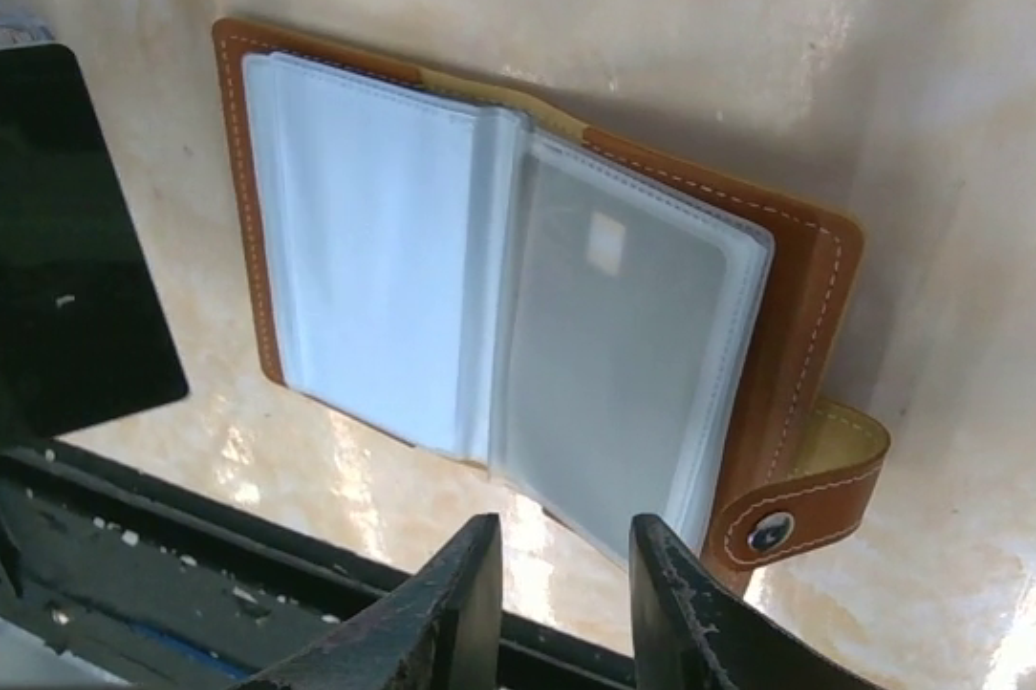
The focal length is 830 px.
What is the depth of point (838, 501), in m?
0.163
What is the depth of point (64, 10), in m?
0.216
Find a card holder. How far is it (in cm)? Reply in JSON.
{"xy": [713, 446], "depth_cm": 16.5}
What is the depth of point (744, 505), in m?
0.153
